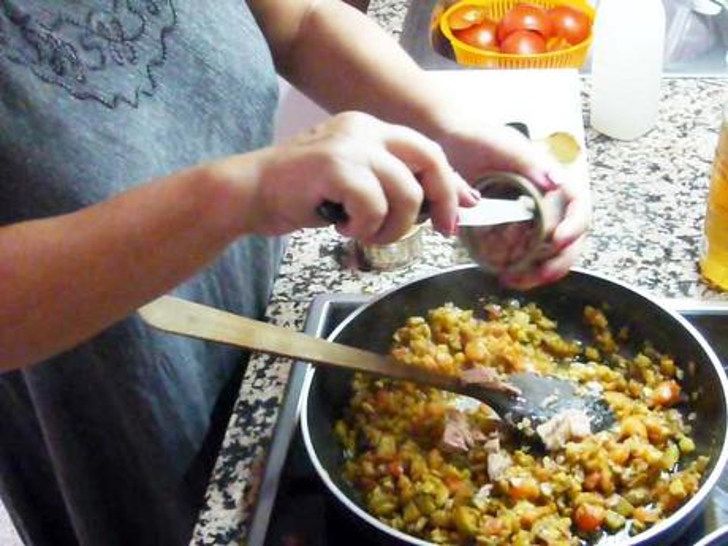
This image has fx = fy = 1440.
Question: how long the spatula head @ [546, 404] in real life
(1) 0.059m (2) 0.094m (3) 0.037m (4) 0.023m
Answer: 2

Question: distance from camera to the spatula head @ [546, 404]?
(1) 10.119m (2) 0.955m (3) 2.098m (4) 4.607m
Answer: 2

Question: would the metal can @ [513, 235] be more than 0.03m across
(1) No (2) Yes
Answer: 2

